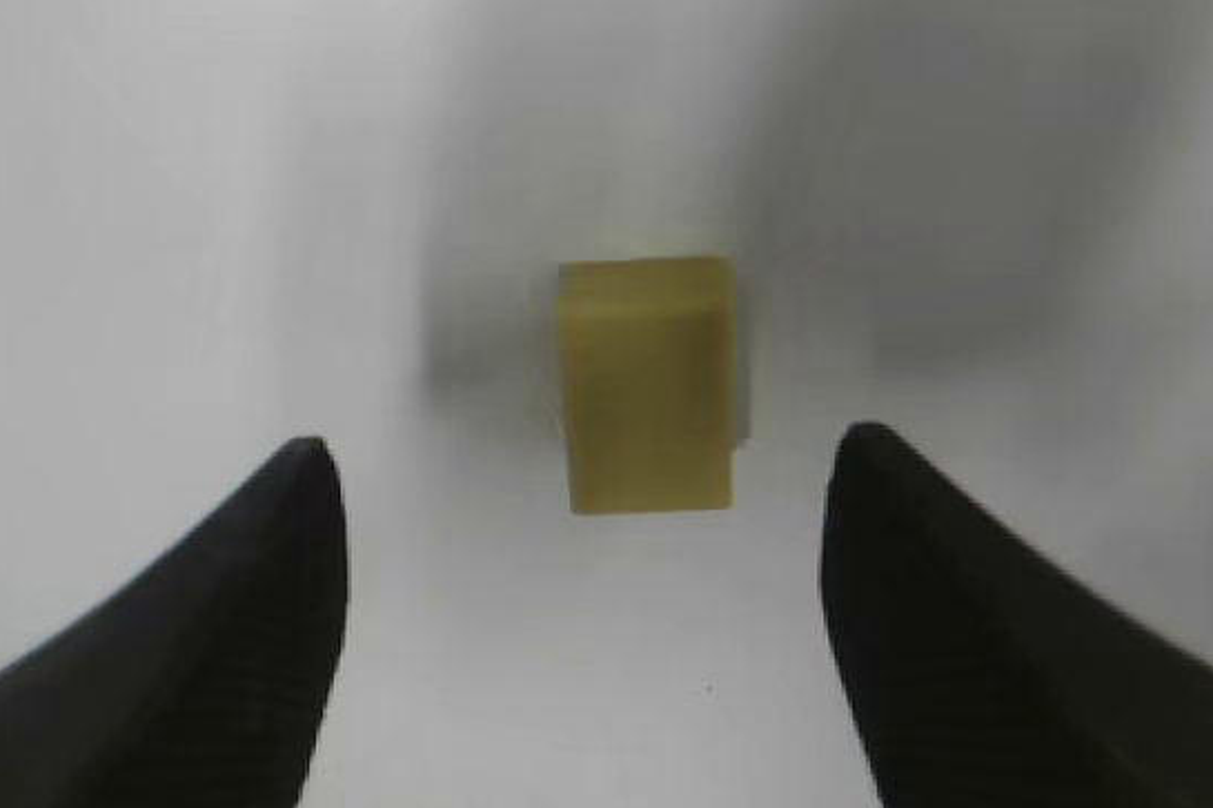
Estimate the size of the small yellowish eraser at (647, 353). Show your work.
Real size ≈ 3.3 cm
Endpoints: (647, 259), (647, 510)
Size in pixels = 510 - 259 = 251 px
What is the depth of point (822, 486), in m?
0.151
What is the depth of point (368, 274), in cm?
13.4
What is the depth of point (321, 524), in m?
0.109
